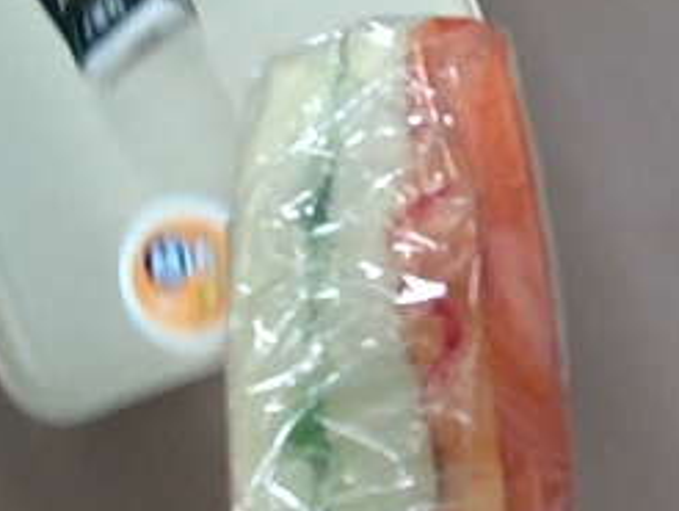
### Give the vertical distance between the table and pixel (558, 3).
about 0.0 inches

